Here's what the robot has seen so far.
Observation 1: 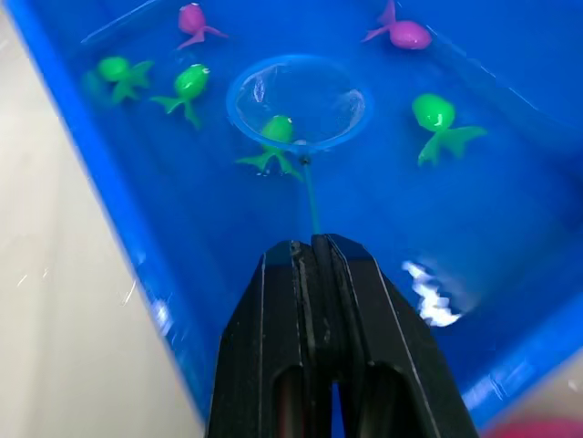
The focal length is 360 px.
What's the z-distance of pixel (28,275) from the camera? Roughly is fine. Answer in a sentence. The depth is 213 millimeters.
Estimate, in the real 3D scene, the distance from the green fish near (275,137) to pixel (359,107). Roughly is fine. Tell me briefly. approx 46 millimeters
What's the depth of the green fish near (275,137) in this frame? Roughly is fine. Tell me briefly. Maybe 176 millimeters.
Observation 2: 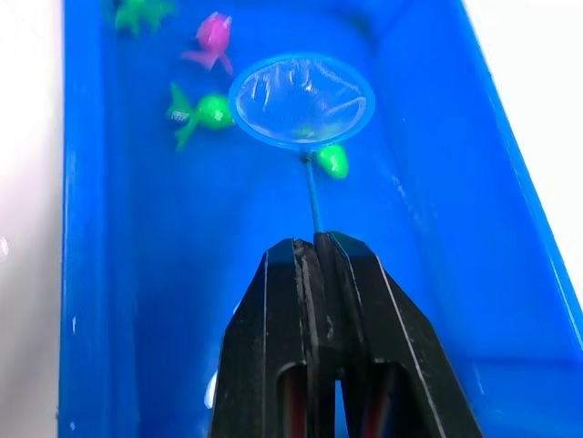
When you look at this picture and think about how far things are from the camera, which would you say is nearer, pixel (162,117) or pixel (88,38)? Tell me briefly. pixel (88,38)
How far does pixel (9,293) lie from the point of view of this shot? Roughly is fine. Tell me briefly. 146 millimeters or so.
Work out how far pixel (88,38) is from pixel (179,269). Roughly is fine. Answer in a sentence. My estimate is 97 millimeters.
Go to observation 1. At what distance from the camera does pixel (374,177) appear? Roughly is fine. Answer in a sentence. The camera is 172 millimeters from pixel (374,177).
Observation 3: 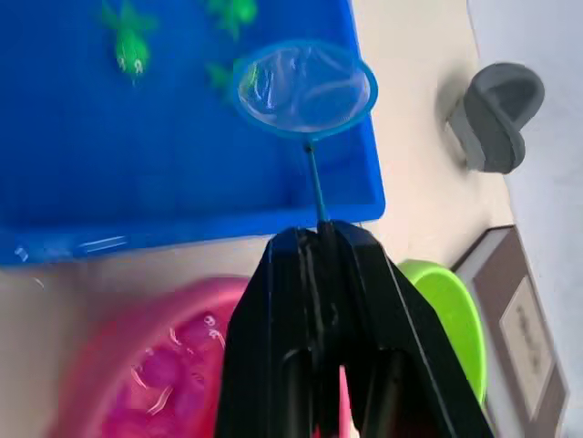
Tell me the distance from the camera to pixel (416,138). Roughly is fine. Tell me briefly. 403 millimeters.
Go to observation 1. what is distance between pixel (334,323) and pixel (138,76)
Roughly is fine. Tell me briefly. ~209 millimeters
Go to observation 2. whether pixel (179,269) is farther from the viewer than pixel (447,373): Yes
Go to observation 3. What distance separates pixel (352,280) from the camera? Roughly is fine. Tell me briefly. Roughly 67 millimeters.
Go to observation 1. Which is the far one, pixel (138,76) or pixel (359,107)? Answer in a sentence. Pixel (138,76) is the more distant one.
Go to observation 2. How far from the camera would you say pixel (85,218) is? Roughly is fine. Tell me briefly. Estimated at 99 millimeters.
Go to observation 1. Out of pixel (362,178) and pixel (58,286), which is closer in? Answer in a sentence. Pixel (362,178) is closer.
